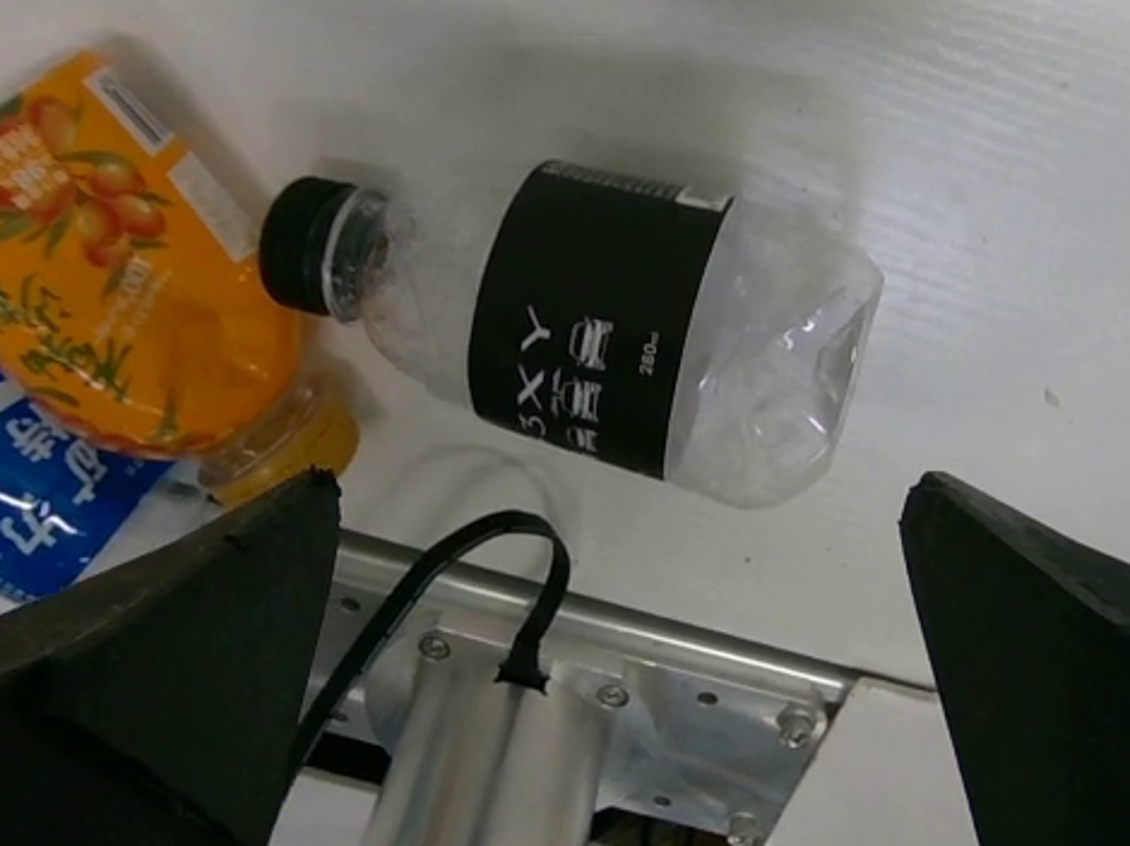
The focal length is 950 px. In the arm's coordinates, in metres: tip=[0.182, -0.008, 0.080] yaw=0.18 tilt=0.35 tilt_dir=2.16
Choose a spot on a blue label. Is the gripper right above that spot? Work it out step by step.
Blue label: at (27, 501)
Going straight down, the gripper lands at: (648, 363)
Error right in the picture ≈ -0.157 m
Error up in the picture ≈ -0.056 m
Picture right, in the arm's axes = (cos(yaw), sin(yaw)) = (cos(0.18), sin(0.18)) = (0.984, 0.179)
Picture up, in the arm's axes = (-sin(yaw), cos(yaw)) = (-0.179, 0.984)
Move = error right × picture right + error up × picture up = -0.157 × (0.984, 0.179) + (-0.056) × (-0.179, 0.984) = (-0.144, -0.083) m
New position = tip + move = (0.182, -0.008) + (-0.144, -0.083) = (0.038, -0.091) m
Length of the move = √((-0.144)² + (-0.083)²) = 0.166 m
Lined up (within 0.02 m)? 0.166 ≥ 0.02, so no
